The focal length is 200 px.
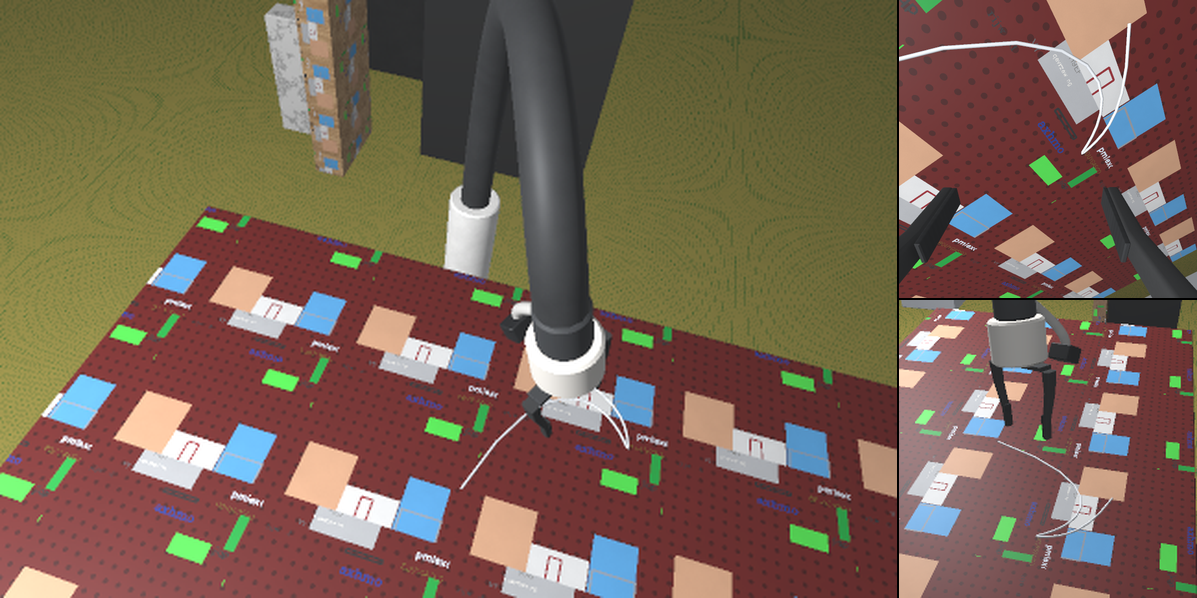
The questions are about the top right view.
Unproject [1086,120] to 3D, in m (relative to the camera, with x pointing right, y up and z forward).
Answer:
(0.044, 0.033, 0.231)

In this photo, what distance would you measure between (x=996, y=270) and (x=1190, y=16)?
1.454 ft

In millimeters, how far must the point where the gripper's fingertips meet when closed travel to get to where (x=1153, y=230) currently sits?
401

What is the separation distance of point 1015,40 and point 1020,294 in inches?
18.97

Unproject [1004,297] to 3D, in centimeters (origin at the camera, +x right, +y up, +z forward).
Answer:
(-9.1, -30.9, 42.4)

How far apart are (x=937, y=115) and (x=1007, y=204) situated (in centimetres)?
14.4

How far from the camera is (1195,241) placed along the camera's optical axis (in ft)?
1.618

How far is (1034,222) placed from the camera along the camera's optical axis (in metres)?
0.311

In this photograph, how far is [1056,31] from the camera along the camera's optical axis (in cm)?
17.4

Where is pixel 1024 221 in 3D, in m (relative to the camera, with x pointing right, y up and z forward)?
(-0.036, -0.108, 0.304)

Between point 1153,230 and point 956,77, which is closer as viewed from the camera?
point 956,77

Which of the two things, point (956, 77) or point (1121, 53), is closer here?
point (956, 77)

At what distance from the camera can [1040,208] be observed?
0.973 feet

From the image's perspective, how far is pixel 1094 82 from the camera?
0.208 m

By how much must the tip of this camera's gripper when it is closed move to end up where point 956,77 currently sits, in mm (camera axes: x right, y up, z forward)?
(-70, 87, 67)

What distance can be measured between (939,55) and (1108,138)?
0.196 meters

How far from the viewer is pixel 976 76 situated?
7.08 inches

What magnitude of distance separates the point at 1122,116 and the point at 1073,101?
0.068 metres

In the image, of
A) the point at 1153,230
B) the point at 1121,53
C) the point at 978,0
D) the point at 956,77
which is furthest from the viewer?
the point at 1153,230

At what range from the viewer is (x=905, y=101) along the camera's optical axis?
0.585 ft

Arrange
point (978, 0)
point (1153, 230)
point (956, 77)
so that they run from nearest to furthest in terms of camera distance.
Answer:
point (978, 0), point (956, 77), point (1153, 230)

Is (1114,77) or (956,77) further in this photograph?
(1114,77)

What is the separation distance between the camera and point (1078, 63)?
0.635 feet

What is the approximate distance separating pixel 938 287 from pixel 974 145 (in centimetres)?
29.3

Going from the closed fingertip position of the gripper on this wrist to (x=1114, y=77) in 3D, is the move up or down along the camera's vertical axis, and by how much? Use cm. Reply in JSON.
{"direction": "up", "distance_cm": 10.0}

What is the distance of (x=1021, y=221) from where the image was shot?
11.91 inches

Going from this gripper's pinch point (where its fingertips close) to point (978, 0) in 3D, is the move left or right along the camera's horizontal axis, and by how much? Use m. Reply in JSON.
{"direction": "left", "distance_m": 0.042}
